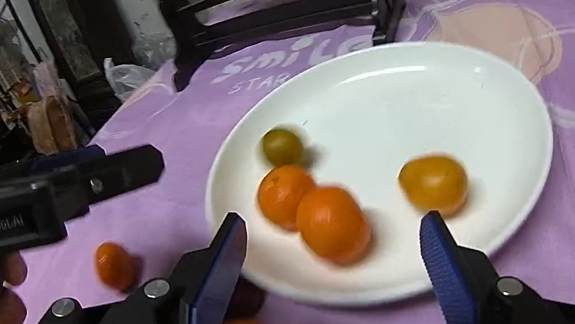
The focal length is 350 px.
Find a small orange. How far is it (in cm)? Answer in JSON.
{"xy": [284, 185], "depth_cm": 22.1}
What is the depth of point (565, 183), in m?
0.189
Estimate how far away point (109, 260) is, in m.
0.229
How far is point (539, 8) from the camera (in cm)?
33.1
